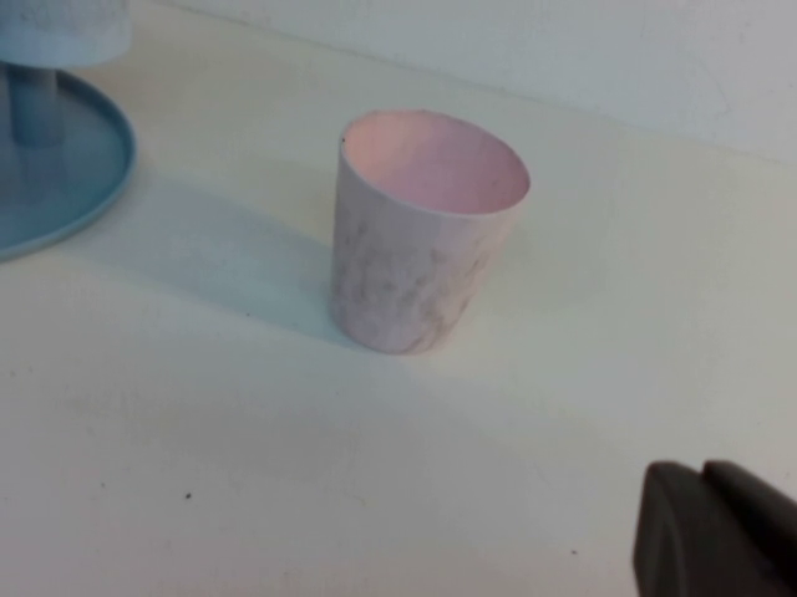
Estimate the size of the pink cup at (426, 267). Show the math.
Real span ≈ 10.4 cm
Endpoints: (421, 351), (438, 114)
Apparent span = √((438 - 421)² + (351 - 114)²) = 238 px
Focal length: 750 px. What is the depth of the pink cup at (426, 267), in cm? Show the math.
Depth = focal length · real span / apparent span = 750 · 10.4 / 238 = 32.8 cm
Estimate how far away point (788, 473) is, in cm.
34.8
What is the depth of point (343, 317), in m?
0.34
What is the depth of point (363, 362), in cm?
33.2
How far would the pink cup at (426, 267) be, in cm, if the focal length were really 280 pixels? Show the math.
Depth = focal length · real span / apparent span = 280 · 10.4 / 238 = 12.2 cm
